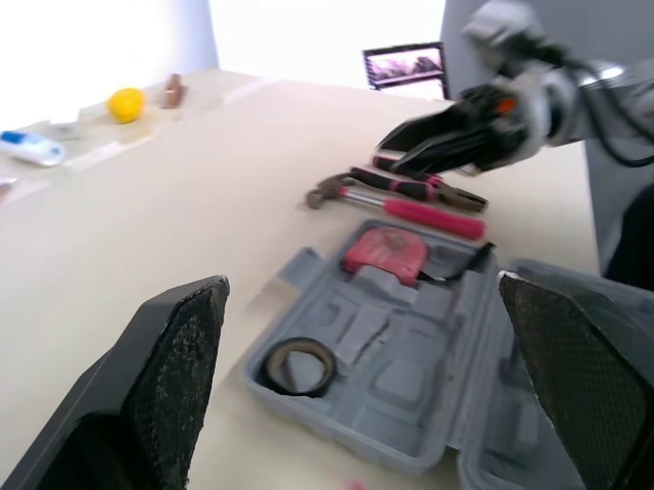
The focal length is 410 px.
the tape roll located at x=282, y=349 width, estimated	4 centimetres
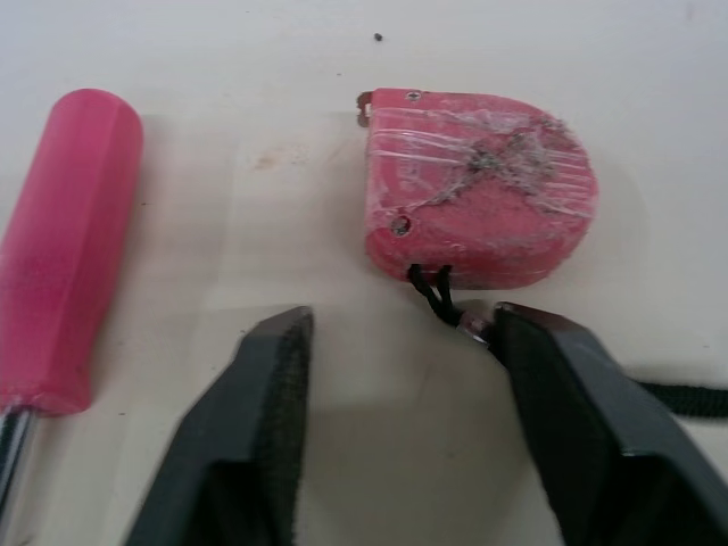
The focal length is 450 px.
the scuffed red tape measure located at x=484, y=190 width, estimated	5 centimetres
